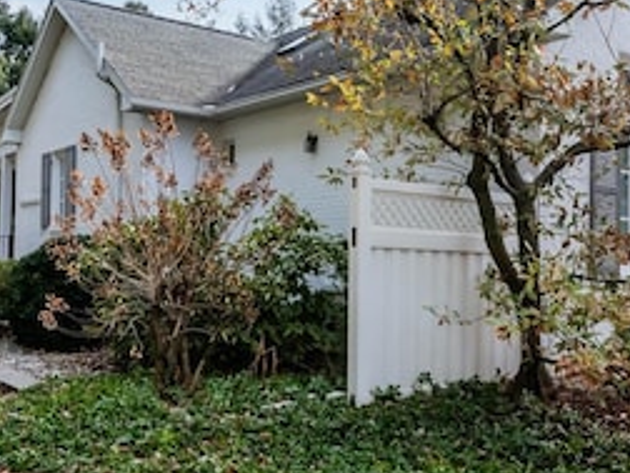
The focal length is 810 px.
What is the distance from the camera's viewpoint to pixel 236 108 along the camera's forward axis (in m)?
10.2

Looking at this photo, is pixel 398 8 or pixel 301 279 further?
pixel 301 279

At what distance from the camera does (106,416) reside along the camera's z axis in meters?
5.61

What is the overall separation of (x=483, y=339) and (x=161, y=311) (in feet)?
8.64

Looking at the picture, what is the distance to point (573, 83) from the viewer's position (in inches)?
212

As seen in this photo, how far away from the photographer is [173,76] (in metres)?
11.3

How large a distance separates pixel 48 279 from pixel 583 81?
21.6ft

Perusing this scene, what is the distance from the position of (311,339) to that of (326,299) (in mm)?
444

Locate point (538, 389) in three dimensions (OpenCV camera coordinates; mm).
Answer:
(1667, 1127, 6008)

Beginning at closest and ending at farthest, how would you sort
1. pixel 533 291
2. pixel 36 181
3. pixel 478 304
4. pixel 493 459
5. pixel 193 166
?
pixel 493 459 → pixel 533 291 → pixel 478 304 → pixel 193 166 → pixel 36 181

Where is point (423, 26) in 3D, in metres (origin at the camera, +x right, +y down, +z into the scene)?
(0.71, -1.36, 5.22)

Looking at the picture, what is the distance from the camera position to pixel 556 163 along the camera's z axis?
18.1 feet

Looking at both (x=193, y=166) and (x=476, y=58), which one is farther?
(x=193, y=166)

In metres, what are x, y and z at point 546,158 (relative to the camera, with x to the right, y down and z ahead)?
(1.71, -0.57, 5.91)

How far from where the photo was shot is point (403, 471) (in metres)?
4.33

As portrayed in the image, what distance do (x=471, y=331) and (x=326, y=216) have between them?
10.8ft

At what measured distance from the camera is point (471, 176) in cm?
581

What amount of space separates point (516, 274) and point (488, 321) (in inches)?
35.3

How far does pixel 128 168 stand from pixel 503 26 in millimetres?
6415

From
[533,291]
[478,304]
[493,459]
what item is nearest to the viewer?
[493,459]

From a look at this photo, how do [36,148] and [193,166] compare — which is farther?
[36,148]

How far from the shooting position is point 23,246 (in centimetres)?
1405

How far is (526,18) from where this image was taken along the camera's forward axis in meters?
5.29
